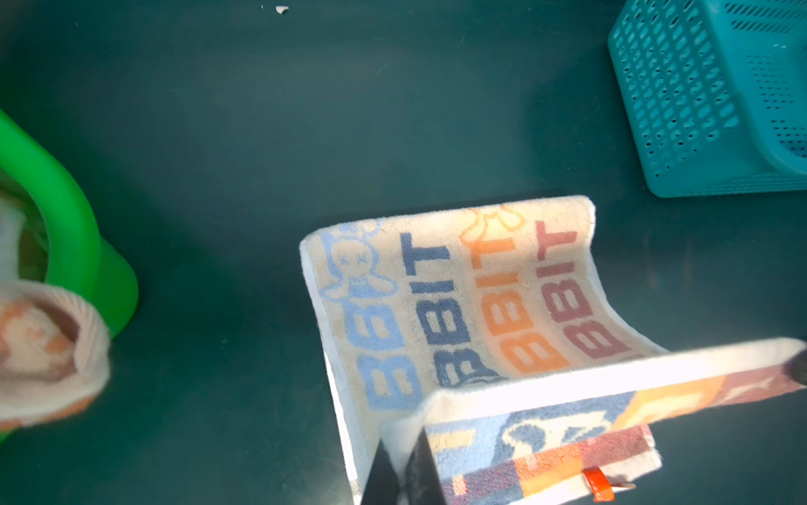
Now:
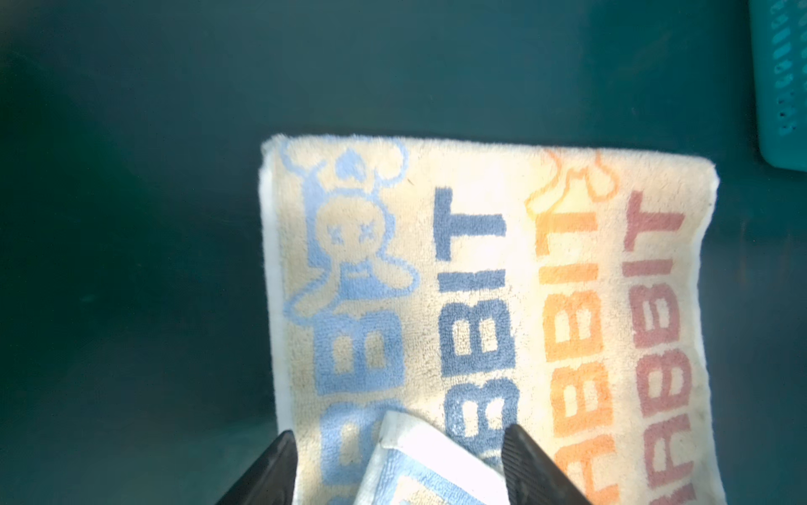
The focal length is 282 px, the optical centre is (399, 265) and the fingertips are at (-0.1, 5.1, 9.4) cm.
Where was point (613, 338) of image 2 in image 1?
[537, 318]
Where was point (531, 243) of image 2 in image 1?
[468, 261]
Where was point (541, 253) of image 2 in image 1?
[476, 268]
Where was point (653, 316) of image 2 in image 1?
[563, 301]
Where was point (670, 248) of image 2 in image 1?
[570, 254]
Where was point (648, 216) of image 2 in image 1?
[552, 235]
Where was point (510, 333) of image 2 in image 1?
[462, 319]
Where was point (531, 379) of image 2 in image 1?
[484, 347]
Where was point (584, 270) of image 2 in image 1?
[507, 276]
